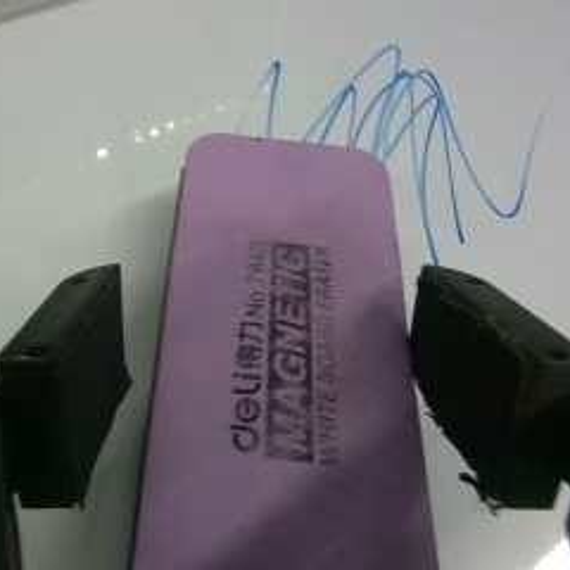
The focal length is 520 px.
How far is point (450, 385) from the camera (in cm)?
8.0
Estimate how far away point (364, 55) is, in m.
0.195
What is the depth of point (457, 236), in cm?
15.6
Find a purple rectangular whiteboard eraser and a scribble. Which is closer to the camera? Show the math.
Purple rectangular whiteboard eraser: pixel (286, 480), depth ~ 7.9 cm
Scribble: pixel (390, 122), depth ~ 17.9 cm
Depths: 7.9 < 17.9
Closer to the camera: purple rectangular whiteboard eraser
